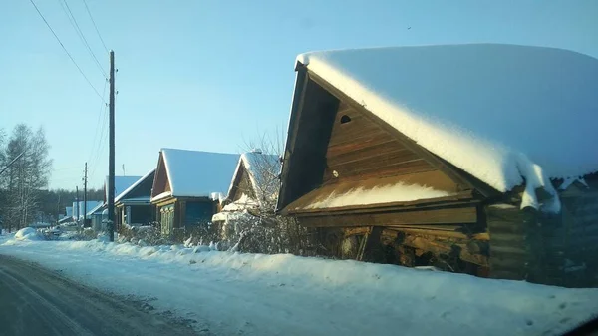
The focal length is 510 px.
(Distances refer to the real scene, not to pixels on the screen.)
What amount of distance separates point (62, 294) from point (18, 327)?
2883 millimetres

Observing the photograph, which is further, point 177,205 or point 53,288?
point 177,205

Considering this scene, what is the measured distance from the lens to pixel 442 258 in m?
9.03

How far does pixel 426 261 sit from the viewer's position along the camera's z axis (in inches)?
386

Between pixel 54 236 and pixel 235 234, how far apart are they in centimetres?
3149

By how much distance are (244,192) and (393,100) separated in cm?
1215

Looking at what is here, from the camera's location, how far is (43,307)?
8.37 m

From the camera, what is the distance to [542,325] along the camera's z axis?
5.10 m

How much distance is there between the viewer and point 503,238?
718cm

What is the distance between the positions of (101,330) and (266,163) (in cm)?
1218

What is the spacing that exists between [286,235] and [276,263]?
4025 mm

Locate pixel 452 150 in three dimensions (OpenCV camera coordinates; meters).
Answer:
(2.23, -0.26, 7.35)

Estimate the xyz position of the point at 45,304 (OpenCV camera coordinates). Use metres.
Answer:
(-4.32, 2.33, 8.65)

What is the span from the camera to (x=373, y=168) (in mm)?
11172

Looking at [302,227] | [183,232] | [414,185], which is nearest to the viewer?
[414,185]

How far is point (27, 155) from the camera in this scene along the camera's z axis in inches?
2324

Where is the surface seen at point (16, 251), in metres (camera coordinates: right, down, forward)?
(-14.10, 4.18, 25.33)

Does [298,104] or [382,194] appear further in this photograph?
[298,104]

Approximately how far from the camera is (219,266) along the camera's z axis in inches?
467

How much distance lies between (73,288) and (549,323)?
8.98 meters

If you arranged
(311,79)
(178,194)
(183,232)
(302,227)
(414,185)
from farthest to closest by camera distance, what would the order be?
(178,194) → (183,232) → (302,227) → (311,79) → (414,185)

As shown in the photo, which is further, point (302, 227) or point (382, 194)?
point (302, 227)

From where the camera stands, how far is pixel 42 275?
1327 centimetres
